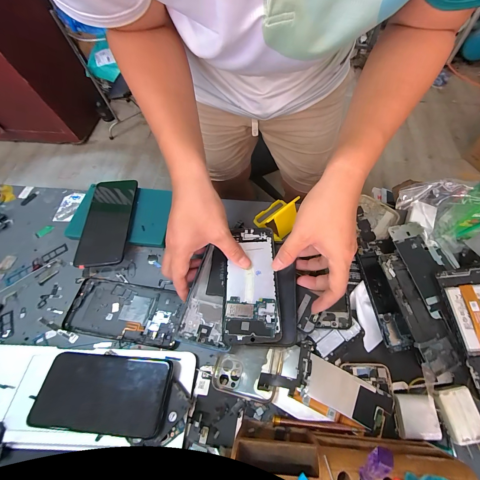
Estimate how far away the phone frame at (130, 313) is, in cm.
35.6
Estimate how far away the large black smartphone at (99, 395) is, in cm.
29.6
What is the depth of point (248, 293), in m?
0.336
